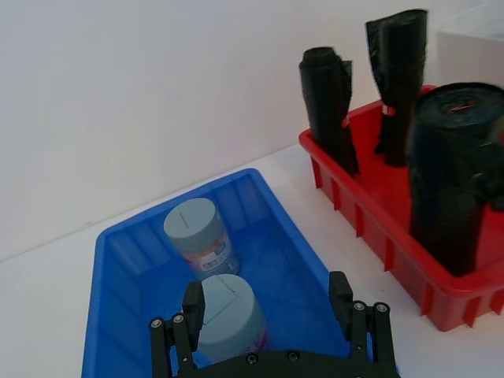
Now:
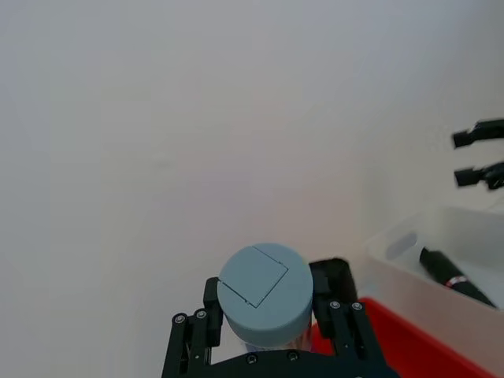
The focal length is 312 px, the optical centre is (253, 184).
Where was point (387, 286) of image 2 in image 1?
[455, 76]
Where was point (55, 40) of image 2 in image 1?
out of view
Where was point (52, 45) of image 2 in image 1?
out of view
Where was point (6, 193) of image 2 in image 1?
out of view
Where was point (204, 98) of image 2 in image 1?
out of view
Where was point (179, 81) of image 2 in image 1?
out of view
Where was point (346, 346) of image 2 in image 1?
on the gripper
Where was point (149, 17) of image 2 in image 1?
out of view
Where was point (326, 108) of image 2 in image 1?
out of view
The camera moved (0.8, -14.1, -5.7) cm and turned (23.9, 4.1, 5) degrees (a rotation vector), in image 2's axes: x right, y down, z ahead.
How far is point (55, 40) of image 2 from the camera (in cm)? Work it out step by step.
Same point in image 1: out of view, so can't triangulate
Estimated depth ≈ 36.0 cm
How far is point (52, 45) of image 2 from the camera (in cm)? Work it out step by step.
Same point in image 1: out of view, so can't triangulate
Estimated depth ≈ 35.9 cm
